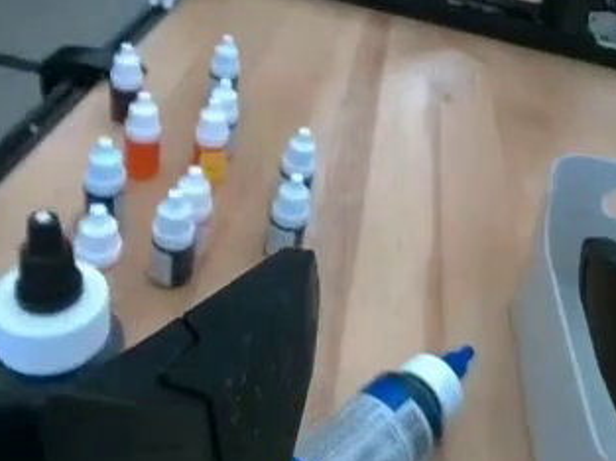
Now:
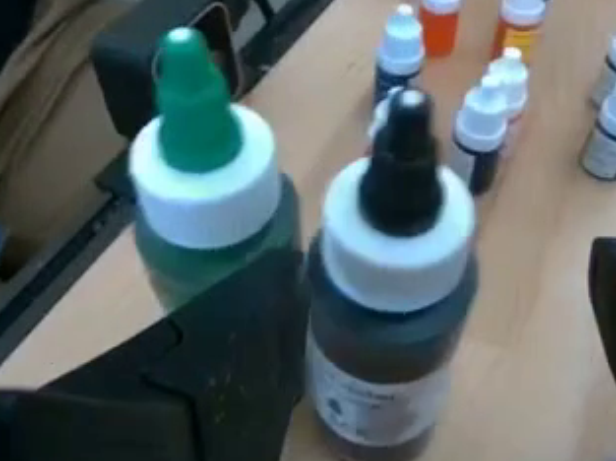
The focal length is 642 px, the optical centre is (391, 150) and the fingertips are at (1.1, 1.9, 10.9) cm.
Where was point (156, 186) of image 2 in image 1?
out of view
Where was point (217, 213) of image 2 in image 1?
out of view
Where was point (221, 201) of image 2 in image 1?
out of view
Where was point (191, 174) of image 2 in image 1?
out of view
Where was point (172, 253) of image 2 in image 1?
out of view
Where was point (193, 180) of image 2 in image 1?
out of view
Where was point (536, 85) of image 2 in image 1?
[227, 196]
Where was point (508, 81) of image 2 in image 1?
[192, 192]
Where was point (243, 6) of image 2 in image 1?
out of view
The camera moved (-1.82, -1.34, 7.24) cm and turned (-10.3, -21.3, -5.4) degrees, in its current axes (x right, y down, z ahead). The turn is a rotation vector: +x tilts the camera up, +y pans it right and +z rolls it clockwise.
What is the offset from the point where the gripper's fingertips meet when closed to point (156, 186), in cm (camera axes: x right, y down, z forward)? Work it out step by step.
In image 1: out of view, so can't triangulate
Depth by eye ≈ 11.5 cm
Right of the camera = (x - centre x) * depth / focal length = (156 - 391) * 11.5 / 642 = -4.2 cm
Down from the camera = (y - centre y) * depth / focal length = (186 - 150) * 11.5 / 642 = 0.6 cm
From the fingertips = (right, down, depth) - fingertips = (-4.2, 0.6, 11.5) - (1.1, 1.9, 10.9) = (-5.3, -1.3, 0.6) cm
Would the fingertips close on that exact spot? no
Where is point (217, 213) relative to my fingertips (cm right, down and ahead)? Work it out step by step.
In image 1: out of view, so can't triangulate
Depth by eye ≈ 11.6 cm
Right of the camera = (x - centre x) * depth / focal length = (217 - 391) * 11.6 / 642 = -3.1 cm
Down from the camera = (y - centre y) * depth / focal length = (213 - 150) * 11.6 / 642 = 1.1 cm
From the fingertips = (right, down, depth) - fingertips = (-3.1, 1.1, 11.6) - (1.1, 1.9, 10.9) = (-4.2, -0.8, 0.7) cm
Would the fingertips close on that exact spot? maybe
